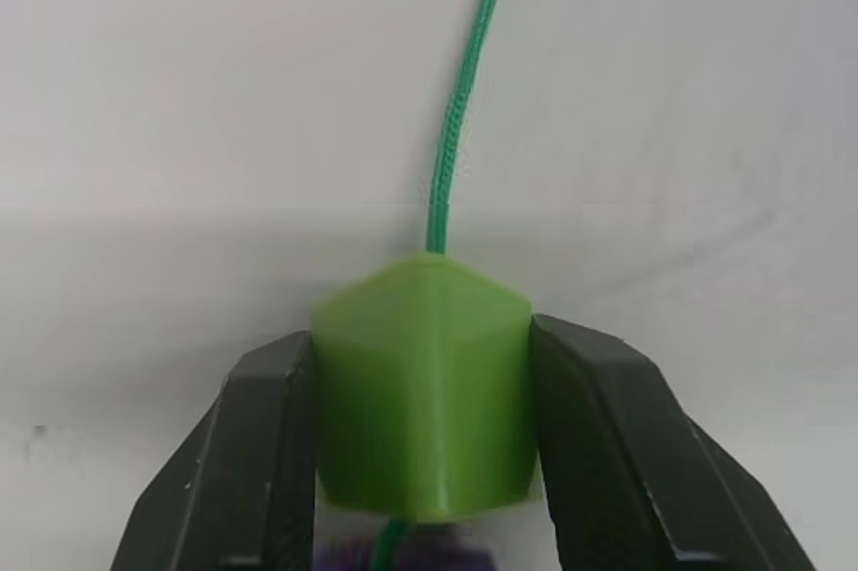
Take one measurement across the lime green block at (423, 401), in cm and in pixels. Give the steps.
Physical size ≈ 3.4 cm
Opposite edges: (420, 255), (427, 521)
Apparent size = √((427 - 420)² + (521 - 255)²) = 266 px
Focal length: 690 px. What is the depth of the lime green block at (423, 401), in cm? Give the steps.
Depth = focal length × physical size / apparent size = 690 × 3.4 / 266 = 8.8 cm
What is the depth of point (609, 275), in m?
0.108
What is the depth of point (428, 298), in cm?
8.4
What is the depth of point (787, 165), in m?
0.106
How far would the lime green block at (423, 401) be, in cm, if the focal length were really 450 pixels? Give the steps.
Depth = focal length × physical size / apparent size = 450 × 3.4 / 266 = 5.8 cm
